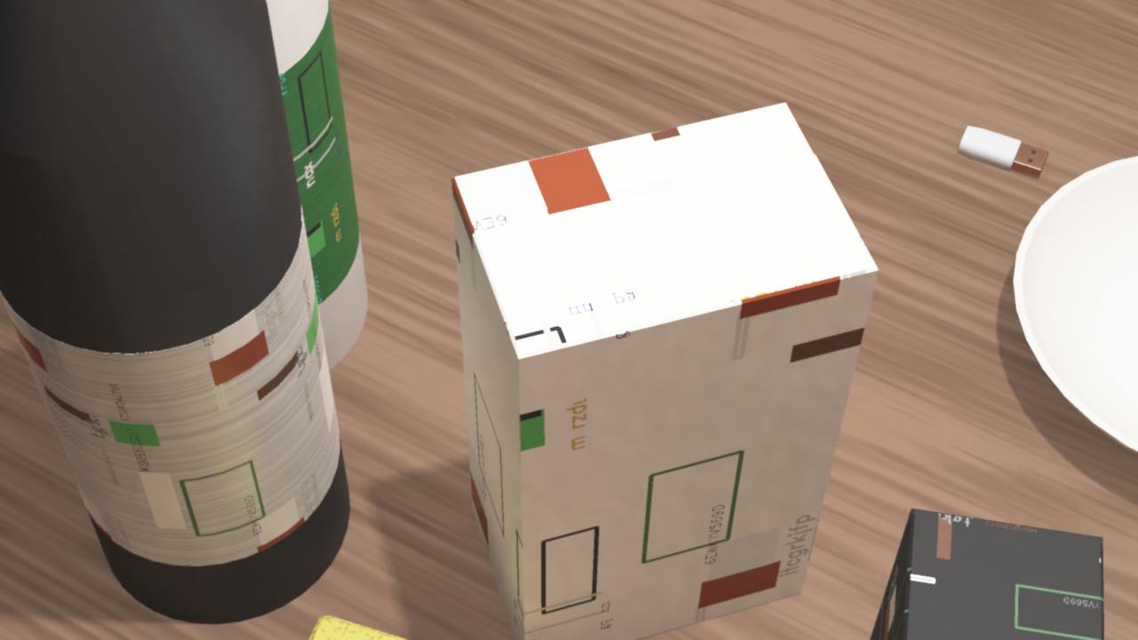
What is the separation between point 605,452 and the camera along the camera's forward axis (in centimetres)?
49.3

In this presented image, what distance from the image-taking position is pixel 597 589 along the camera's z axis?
555 millimetres

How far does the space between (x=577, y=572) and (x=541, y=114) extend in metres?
0.262

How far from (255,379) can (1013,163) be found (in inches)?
14.25

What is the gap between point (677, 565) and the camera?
560 mm

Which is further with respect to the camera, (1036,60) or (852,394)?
(1036,60)

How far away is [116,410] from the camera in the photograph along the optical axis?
1.622 ft

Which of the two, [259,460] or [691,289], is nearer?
[691,289]

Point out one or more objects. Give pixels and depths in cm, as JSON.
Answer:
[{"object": "plug", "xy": [1003, 151], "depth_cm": 72.3}]

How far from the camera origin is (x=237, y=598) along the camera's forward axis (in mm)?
583

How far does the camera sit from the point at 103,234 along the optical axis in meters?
0.433

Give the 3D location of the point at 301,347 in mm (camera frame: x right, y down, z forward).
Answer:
(-79, 8, 518)

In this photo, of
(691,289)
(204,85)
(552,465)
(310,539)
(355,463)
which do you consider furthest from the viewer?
(355,463)

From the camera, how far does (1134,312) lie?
0.677 m

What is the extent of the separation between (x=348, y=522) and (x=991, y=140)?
0.313 m

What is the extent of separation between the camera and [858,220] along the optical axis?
0.710 meters

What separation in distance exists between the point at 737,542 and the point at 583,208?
0.142 metres

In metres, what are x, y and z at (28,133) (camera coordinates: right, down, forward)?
(-0.127, -0.044, 0.409)
